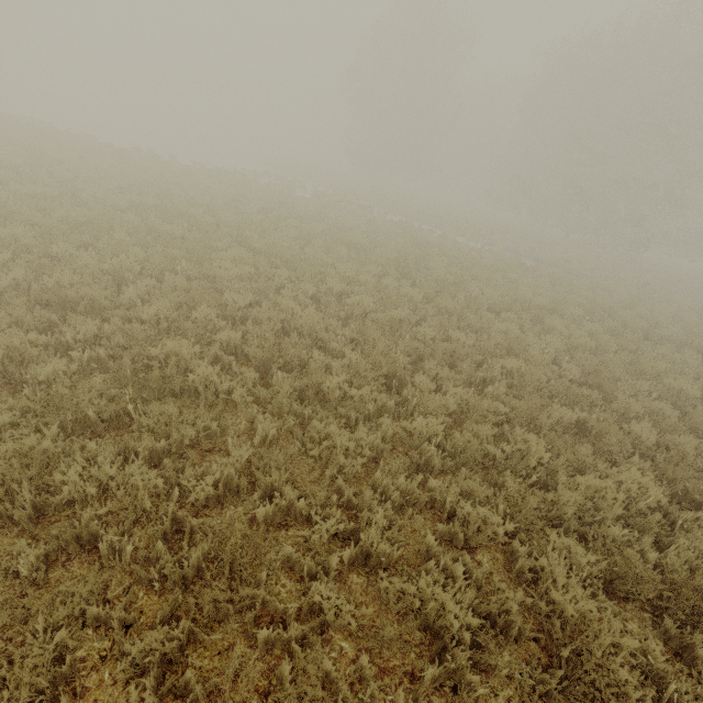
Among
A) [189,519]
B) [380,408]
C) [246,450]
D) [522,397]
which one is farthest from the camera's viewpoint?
[522,397]

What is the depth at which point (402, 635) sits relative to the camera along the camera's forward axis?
2955 millimetres

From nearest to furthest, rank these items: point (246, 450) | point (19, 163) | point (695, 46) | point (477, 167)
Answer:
point (246, 450), point (19, 163), point (695, 46), point (477, 167)

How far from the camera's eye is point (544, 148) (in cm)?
3416

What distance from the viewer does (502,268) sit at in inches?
593

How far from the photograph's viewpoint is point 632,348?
33.0ft

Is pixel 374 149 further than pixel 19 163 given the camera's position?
Yes

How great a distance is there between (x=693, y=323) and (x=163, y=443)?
63.3 ft

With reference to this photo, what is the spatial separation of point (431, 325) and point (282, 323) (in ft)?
11.6

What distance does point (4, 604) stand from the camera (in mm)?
2451

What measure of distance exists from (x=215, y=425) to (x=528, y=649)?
12.7 feet

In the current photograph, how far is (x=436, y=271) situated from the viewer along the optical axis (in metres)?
12.8

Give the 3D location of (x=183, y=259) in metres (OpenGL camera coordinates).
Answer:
(-4.08, 2.23, -8.56)

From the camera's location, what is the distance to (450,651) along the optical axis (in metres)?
2.83

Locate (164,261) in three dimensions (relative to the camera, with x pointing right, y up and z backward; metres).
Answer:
(-4.26, 2.04, -8.00)

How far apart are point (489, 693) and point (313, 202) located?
2013 centimetres

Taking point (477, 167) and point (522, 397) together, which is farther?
point (477, 167)

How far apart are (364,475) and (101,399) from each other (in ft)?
11.3

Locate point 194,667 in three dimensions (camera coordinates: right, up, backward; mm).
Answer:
(-1156, -2332, -2596)

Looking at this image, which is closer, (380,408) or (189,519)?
(189,519)

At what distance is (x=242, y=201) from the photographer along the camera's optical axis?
15.0 meters

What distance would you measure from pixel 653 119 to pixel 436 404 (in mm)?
30835
